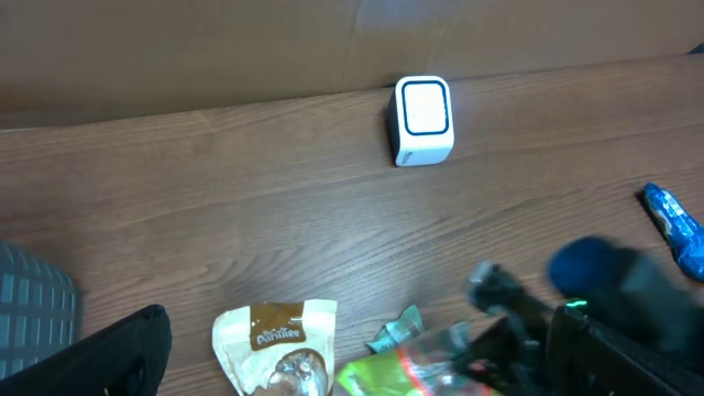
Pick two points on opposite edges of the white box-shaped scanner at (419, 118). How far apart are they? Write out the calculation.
Physical span ≈ 13.9 cm
Edge pixels: (416, 76), (424, 164)
Apparent span = √((424 − 416)² + (164 − 76)²) = 88 px
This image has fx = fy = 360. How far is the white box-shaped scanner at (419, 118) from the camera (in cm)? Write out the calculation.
Depth = focal length × physical span ÷ apparent span = 360 × 13.9 ÷ 88 = 56.9 cm
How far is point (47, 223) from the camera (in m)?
0.488
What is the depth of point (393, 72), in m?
0.623
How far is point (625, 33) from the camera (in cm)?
66.9
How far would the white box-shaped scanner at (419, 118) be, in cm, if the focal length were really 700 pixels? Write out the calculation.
Depth = focal length × physical span ÷ apparent span = 700 × 13.9 ÷ 88 = 110.6 cm
